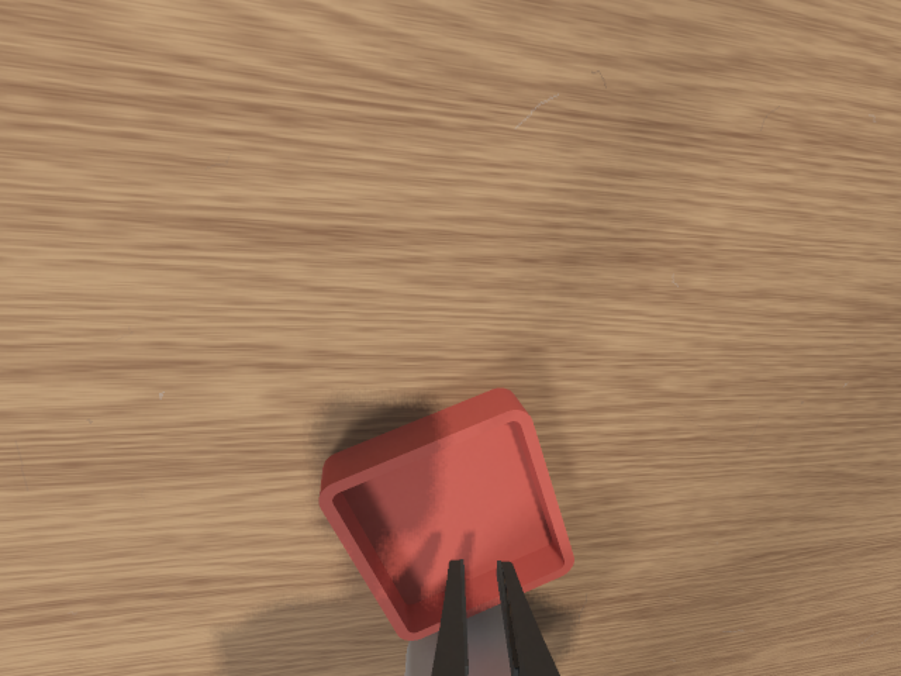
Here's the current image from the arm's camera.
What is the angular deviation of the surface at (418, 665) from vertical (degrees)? 9
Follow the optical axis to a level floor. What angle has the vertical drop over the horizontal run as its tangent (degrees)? 67
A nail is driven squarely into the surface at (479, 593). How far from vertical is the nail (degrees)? 90
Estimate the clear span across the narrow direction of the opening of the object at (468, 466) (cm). 6.3
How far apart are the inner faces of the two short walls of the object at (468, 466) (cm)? 7.1
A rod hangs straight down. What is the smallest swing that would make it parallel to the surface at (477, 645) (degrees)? 7
